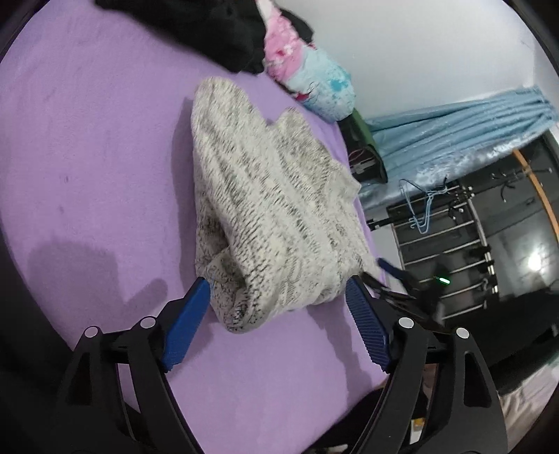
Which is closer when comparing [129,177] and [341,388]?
[129,177]

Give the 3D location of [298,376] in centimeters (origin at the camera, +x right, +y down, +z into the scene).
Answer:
(2.7, 19.0, 23.0)

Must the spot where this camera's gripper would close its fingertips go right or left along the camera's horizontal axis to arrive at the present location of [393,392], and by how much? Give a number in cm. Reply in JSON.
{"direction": "right", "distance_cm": 3.3}

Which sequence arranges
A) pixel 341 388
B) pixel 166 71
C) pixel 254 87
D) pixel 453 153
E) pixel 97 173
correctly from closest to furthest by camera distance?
pixel 97 173, pixel 166 71, pixel 341 388, pixel 254 87, pixel 453 153

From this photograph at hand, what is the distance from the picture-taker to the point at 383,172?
105.6cm

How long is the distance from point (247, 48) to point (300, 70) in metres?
0.37

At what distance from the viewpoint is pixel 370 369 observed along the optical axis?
0.41m

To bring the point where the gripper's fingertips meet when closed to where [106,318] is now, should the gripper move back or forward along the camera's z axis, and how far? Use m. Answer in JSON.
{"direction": "back", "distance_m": 0.023}

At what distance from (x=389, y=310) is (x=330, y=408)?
0.31m

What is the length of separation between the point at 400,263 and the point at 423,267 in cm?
19.1

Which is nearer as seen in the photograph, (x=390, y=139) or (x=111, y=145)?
(x=111, y=145)

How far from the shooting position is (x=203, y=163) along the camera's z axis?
0.18 metres

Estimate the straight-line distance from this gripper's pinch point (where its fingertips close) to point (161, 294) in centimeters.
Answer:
10.0

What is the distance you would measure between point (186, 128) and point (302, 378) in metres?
0.36

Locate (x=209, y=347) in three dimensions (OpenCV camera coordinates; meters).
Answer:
(-0.061, 0.105, 0.164)

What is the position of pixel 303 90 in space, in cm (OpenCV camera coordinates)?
(9.5, -52.2, 69.0)

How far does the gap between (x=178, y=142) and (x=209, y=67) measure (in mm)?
245

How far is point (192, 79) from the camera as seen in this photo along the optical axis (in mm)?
272

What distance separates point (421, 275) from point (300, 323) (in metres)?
1.27

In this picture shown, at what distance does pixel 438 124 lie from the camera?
3.394ft

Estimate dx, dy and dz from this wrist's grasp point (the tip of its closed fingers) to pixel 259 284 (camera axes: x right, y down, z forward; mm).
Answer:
(-13, 6, 25)

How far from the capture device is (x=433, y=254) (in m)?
1.15

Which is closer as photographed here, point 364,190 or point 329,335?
point 329,335

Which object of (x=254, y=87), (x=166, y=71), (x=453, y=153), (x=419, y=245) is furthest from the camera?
(x=419, y=245)

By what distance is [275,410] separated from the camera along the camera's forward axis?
0.18m

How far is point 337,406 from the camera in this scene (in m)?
0.27

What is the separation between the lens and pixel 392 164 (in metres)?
1.17
